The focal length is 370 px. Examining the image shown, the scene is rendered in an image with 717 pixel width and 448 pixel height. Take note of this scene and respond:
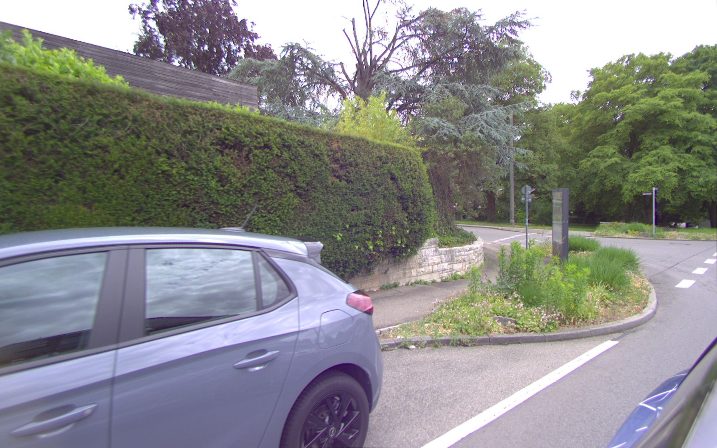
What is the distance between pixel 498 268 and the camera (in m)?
6.51

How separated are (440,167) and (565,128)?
34968 mm

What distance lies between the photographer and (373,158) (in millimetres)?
6578

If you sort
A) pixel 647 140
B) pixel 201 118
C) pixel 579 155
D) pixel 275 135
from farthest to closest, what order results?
1. pixel 579 155
2. pixel 647 140
3. pixel 275 135
4. pixel 201 118

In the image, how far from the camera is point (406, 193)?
23.7ft

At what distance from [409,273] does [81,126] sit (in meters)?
6.11

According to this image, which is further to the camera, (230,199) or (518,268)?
(518,268)

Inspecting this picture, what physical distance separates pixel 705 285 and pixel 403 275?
7.35 metres

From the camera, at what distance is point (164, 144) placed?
441cm

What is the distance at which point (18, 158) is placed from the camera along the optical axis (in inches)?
142

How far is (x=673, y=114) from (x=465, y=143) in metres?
29.4

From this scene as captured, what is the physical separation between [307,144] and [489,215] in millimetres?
41700

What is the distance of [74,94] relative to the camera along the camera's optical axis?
3897 millimetres

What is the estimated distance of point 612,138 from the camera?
106 ft

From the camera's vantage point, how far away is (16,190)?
3607 millimetres

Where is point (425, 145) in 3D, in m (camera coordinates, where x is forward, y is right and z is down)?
(10.56, 2.05, -2.04)

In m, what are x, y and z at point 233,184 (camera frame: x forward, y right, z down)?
(4.96, -1.60, -0.46)

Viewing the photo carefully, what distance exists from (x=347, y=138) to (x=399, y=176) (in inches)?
53.0

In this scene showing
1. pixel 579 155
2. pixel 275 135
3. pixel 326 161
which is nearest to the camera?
pixel 275 135

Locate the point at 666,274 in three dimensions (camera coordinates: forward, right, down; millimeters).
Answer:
(10324, 8714, 1468)

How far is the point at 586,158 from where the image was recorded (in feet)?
104

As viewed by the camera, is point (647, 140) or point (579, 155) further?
point (579, 155)
